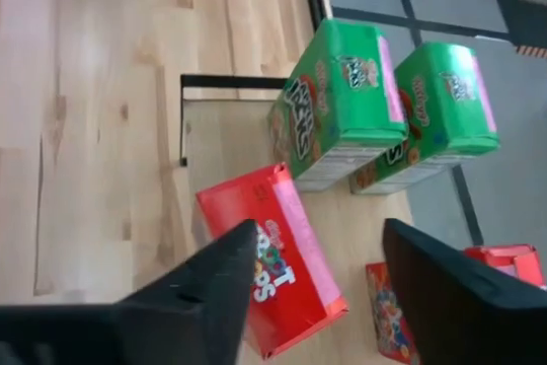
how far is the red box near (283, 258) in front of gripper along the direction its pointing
1.9cm.
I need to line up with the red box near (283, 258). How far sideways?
Left by 1.6cm.
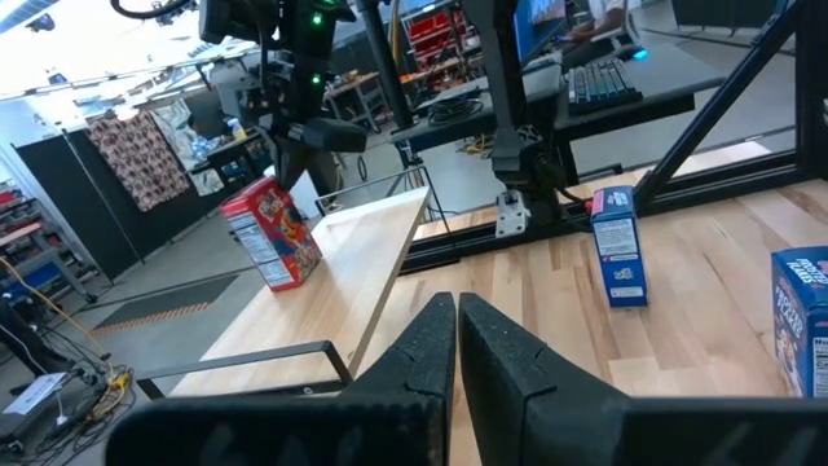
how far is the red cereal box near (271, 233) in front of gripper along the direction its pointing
35.3cm.
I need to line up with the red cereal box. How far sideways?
Left by 17.9cm.
